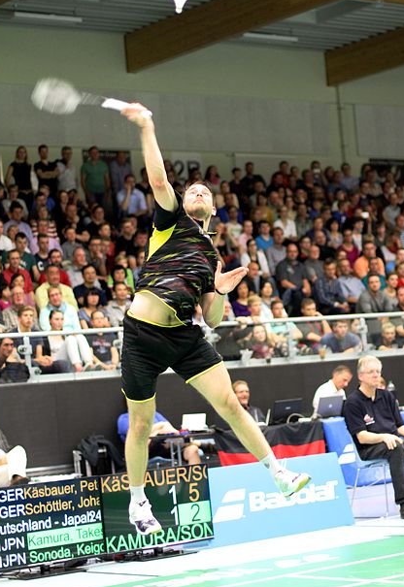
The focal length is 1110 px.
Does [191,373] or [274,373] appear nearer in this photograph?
[191,373]

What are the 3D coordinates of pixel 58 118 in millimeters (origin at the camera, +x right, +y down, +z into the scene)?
(-2899, -3538, 22433)

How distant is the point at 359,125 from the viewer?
2720 centimetres

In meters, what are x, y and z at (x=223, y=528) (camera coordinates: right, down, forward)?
(0.23, 2.47, 11.65)

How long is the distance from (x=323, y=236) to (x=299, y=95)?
6.85 m

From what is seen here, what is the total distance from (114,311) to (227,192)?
19.2 feet

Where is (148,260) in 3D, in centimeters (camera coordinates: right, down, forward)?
(-32, -20, 660)

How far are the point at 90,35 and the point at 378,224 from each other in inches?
281

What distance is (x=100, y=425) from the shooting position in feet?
48.3

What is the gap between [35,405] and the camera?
13972mm

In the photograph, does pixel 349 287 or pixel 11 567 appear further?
pixel 349 287

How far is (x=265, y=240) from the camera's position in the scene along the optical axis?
20.1 meters

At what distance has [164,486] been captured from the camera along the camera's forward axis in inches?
442

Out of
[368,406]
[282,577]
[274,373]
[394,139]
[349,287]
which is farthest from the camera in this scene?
[394,139]

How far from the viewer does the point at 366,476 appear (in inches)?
557

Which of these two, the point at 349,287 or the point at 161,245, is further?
the point at 349,287

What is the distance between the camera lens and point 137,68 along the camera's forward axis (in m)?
23.3

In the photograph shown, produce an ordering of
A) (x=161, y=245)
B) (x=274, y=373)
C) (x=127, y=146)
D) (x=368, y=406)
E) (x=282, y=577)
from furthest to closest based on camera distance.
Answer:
(x=127, y=146)
(x=274, y=373)
(x=368, y=406)
(x=282, y=577)
(x=161, y=245)

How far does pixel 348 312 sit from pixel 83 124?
7.64 meters

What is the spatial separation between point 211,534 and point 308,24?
1576cm

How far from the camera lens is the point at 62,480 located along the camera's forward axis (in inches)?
419

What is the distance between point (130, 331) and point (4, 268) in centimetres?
1001

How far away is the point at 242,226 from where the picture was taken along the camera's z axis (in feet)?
66.7
